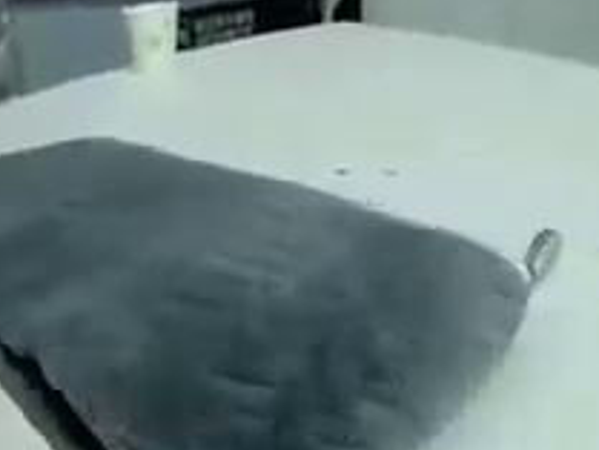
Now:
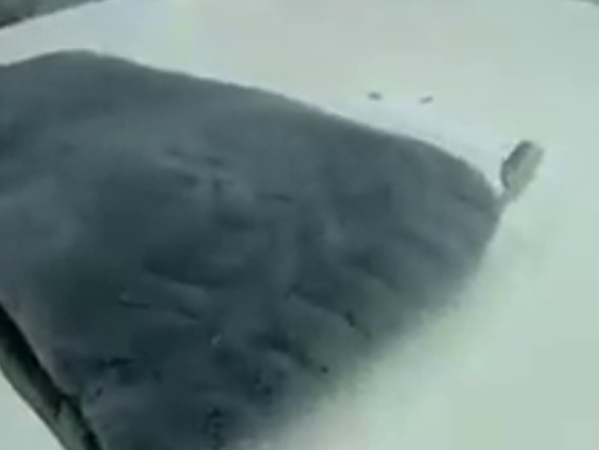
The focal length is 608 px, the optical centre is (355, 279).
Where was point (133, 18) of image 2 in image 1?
[136, 98]
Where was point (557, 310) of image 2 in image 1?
[520, 367]
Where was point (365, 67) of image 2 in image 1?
[344, 144]
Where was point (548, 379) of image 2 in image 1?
[512, 429]
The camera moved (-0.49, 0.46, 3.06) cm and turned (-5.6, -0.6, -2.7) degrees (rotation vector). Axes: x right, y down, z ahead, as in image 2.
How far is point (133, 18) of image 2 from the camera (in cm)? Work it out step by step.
Match in image 1: (136, 98)
Lens distortion: too large to triangulate
Estimated depth ≈ 56.7 cm
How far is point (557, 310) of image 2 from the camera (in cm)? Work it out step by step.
Match in image 1: (520, 367)
Lens distortion: too large to triangulate
Estimated depth ≈ 22.3 cm
